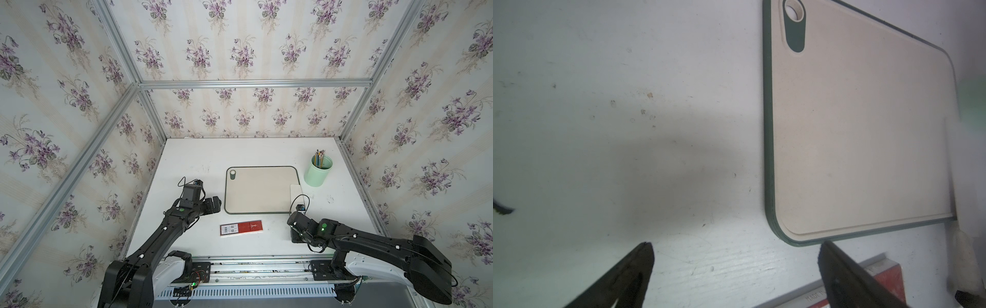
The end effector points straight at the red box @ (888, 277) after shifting 17.8 centimeters right and 12.7 centimeters down.
